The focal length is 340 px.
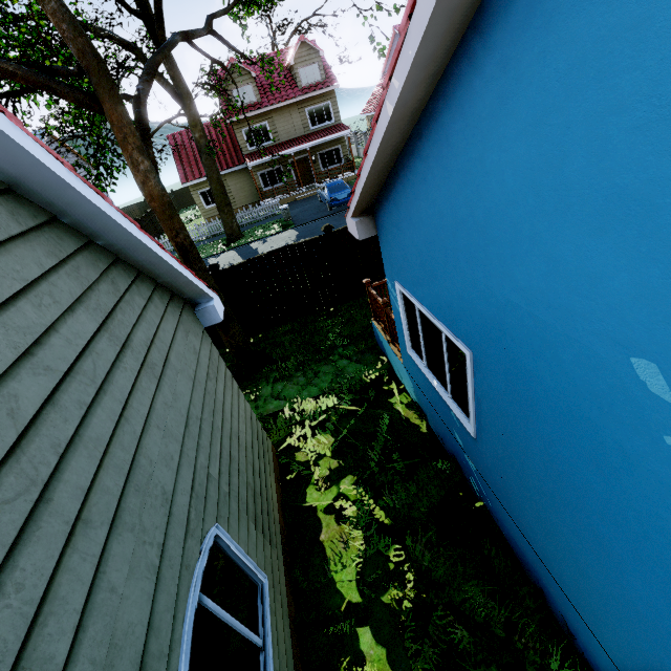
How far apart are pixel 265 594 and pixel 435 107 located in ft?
16.3

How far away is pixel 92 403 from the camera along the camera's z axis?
2.23m

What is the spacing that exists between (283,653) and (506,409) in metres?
3.53

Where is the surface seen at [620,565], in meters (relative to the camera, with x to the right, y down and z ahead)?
(2.00, 1.62, 2.36)

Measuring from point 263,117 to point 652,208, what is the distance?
2889 centimetres

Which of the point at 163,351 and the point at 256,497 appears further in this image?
the point at 256,497

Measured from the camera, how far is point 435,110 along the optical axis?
255 centimetres

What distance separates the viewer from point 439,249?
3307 mm

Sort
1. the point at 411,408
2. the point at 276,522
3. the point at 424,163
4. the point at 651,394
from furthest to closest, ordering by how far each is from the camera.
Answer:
1. the point at 411,408
2. the point at 276,522
3. the point at 424,163
4. the point at 651,394

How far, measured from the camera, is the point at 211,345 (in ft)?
16.6

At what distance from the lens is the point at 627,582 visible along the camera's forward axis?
235 cm

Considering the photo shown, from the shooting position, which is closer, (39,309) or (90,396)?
(39,309)

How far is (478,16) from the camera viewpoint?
184 cm

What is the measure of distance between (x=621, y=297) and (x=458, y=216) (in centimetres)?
144

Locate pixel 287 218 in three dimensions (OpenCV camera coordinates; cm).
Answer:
(-314, -770, 2211)

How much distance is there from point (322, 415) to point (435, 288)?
457 cm

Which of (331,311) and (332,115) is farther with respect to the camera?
(332,115)

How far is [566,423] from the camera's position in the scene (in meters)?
2.37

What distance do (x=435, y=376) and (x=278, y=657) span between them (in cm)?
376

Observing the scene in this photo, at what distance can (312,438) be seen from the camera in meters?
6.93

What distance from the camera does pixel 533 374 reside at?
255cm

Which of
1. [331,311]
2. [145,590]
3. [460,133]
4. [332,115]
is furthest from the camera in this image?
[332,115]

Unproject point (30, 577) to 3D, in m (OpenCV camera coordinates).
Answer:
(-1.33, 1.06, 1.47)
